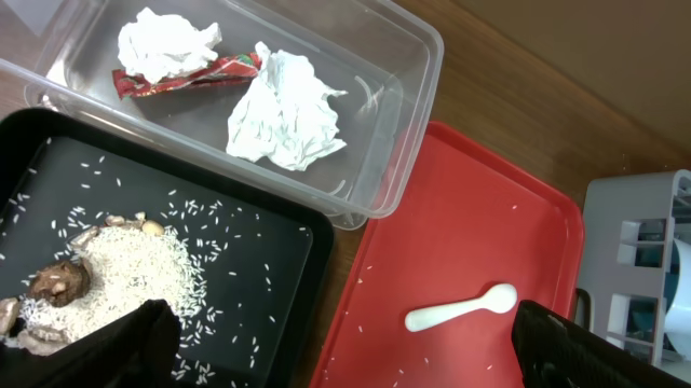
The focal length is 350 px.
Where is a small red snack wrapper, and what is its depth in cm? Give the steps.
Location: (231, 70)
Edges: (114, 84), (259, 67)
Size in pixels = sqrt((259 - 114)^2 + (84 - 67)^2) = 146 px
Actual size ≈ 12.4 cm
Distance from the camera = focal length * actual size / size in pixels = 350 * 12.4 / 146 = 29.7 cm
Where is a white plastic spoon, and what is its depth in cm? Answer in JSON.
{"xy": [498, 301], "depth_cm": 41.3}
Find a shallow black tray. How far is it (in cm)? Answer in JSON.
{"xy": [284, 240], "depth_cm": 34.6}
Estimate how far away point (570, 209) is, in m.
0.47
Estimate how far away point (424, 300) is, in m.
0.39
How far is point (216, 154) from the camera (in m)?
0.26
